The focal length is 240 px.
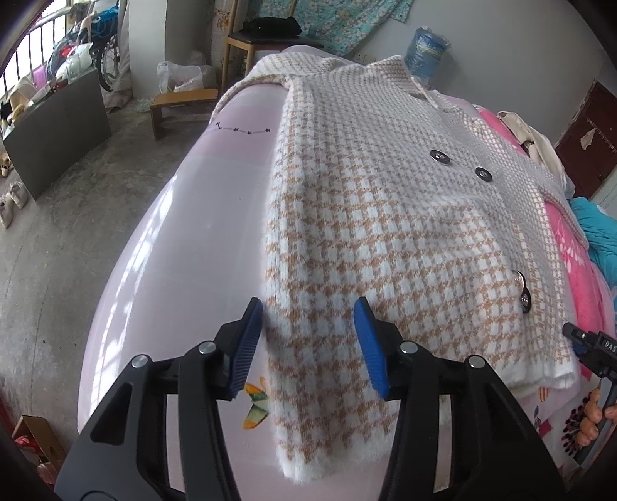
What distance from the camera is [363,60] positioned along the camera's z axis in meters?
1.344

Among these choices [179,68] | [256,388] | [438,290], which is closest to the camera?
[256,388]

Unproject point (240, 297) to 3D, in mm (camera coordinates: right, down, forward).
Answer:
(-36, 27, 118)

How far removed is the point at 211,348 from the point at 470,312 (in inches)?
6.00

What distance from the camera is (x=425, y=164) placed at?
0.681 ft

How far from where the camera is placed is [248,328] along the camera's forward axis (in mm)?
88

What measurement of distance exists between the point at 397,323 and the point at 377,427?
5.7cm

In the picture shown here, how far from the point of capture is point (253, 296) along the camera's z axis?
0.119m

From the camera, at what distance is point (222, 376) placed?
0.205 feet

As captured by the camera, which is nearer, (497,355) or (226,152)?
(497,355)

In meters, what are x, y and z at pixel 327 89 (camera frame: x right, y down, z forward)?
(0.022, -0.197, 0.250)

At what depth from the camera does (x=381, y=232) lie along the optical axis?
0.461 ft

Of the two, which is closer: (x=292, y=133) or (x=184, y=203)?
(x=184, y=203)

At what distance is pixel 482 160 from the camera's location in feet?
0.951

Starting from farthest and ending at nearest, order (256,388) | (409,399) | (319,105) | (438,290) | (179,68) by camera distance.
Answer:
(179,68)
(319,105)
(438,290)
(256,388)
(409,399)

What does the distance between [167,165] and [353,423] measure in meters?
0.984

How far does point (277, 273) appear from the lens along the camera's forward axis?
0.111 meters

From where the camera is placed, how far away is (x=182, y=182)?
0.144 metres

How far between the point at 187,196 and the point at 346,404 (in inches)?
6.03

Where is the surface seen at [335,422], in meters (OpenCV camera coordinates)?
(0.012, 0.082, 0.086)

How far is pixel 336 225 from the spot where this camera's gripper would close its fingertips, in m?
0.051

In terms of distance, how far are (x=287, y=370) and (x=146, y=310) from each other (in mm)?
81

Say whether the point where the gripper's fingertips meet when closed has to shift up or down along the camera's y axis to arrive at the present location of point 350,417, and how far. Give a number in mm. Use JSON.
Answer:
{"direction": "down", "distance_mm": 47}

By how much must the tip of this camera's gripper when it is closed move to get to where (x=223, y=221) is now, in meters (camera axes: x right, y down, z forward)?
(-0.052, -0.050, 0.006)

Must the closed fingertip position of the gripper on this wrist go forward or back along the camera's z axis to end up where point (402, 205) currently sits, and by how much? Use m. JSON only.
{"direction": "forward", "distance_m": 0.026}

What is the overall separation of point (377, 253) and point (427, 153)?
16.9 cm

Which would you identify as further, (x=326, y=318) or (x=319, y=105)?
(x=319, y=105)
